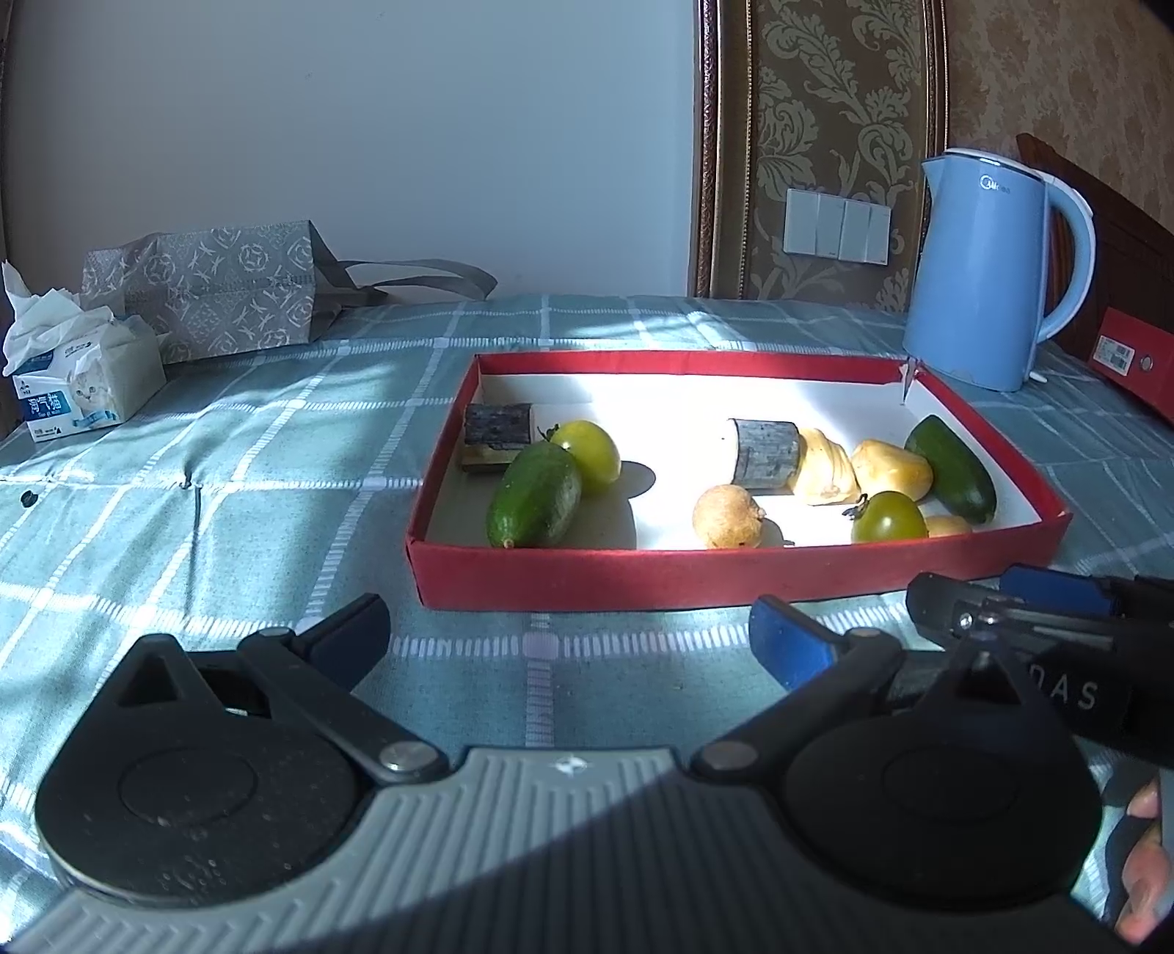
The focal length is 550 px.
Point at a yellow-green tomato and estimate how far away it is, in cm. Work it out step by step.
Pixel: (587, 456)
Edges: (567, 422), (612, 483)
Size in the image = sqrt((612 - 567)**2 + (483 - 422)**2) = 76 px
True size ~ 3.4 cm
Distance from the camera = focal length * true size / size in the image = 550 * 3.4 / 76 = 24.6 cm
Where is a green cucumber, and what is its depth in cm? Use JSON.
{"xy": [533, 494], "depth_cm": 19.4}
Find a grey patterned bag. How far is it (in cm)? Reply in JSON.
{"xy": [198, 290], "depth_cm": 41.6}
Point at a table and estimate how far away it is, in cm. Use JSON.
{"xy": [219, 470], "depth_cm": 27.9}
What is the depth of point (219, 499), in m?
0.254
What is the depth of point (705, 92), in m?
0.534
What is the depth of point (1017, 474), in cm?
23.1
